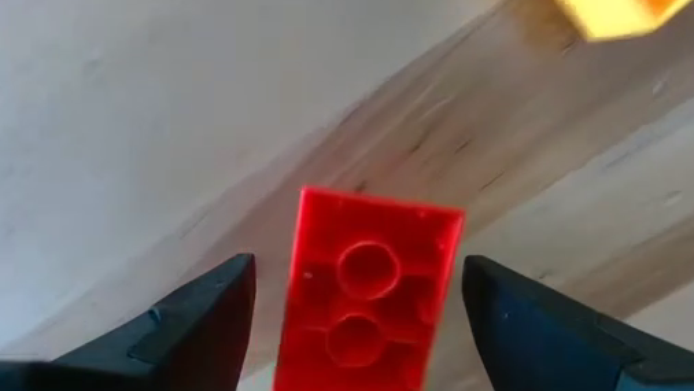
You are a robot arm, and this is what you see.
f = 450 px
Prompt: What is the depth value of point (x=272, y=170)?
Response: Roughly 0.108m.

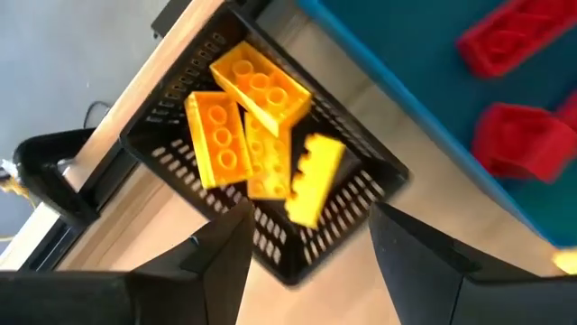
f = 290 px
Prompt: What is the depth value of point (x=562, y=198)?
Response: Roughly 0.203m.

